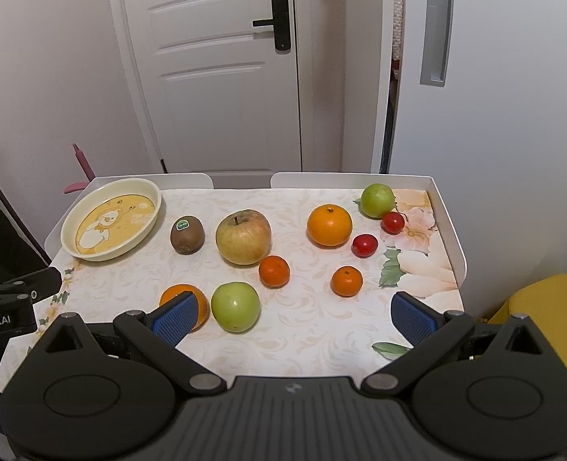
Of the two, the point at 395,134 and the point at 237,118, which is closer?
the point at 395,134

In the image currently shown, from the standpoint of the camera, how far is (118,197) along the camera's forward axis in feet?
1.732

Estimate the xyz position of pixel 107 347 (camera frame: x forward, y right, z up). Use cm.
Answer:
(8.0, -5.7, -3.8)

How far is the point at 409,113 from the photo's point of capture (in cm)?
46.4

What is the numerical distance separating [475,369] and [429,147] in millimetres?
537

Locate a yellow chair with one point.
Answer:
(555, 322)

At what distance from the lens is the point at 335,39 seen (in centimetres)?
103.5

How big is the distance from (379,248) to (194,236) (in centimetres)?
26.0

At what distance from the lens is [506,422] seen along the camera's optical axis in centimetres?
3.6

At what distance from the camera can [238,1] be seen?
0.954 metres

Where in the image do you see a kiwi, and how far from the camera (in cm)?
(186, 234), 40.9 cm

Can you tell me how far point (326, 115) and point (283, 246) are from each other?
103.6 centimetres

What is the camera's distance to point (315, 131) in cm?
135.7

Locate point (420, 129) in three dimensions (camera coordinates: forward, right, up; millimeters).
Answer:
(480, 245, 181)

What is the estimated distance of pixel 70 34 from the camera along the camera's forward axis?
757 mm

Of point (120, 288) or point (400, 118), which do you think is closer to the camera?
point (120, 288)

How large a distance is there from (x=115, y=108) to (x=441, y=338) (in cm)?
149.9

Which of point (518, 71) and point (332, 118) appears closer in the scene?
point (518, 71)

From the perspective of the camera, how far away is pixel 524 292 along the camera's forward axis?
654mm

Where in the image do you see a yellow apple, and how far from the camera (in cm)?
(243, 237), 36.6 cm
